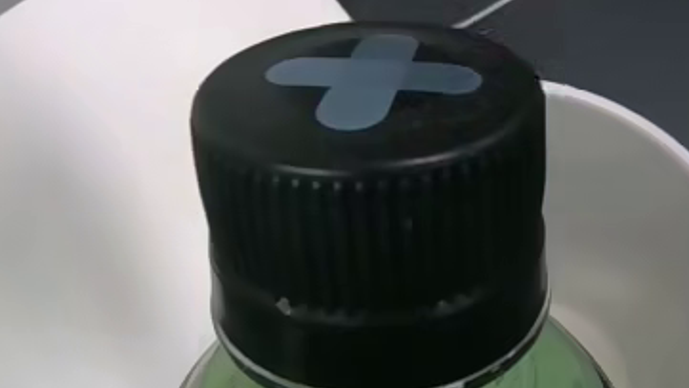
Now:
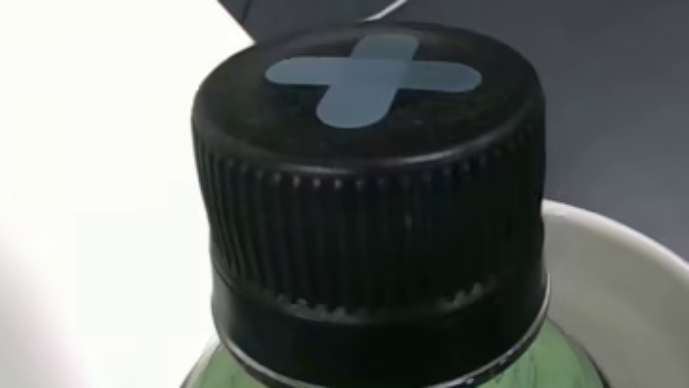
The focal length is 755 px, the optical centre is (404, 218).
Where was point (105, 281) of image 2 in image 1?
[192, 204]
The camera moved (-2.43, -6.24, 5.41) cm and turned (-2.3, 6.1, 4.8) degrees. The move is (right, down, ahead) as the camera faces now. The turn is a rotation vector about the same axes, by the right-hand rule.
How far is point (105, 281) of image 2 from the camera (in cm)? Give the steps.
Match in image 1: (192, 204)
Lens distortion: small
Corrected for the turn = (192, 204) rotated by (2.3, -6.1, -4.8) degrees = (100, 195)
Disparity in y = 195 − 281 = -86 px
Pixels from centre = 195 − 218 = -23 px
Depth = (focal length × move down − pixels from centre × move ahead) ÷ disparity = (755 × (-6.24) − (-23) × 5.41) ÷ (-86) = (-4711.2 − (-124.43)) ÷ (-86) = -4586.77 ÷ (-86) = 53.3 cm
